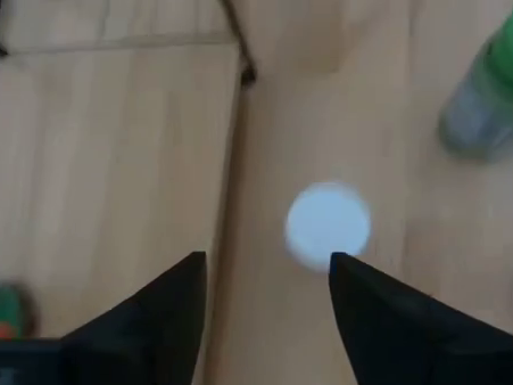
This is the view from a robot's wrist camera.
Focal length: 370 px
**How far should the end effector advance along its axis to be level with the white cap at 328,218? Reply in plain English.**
Around 6.4 cm forward.

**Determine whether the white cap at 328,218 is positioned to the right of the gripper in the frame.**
yes

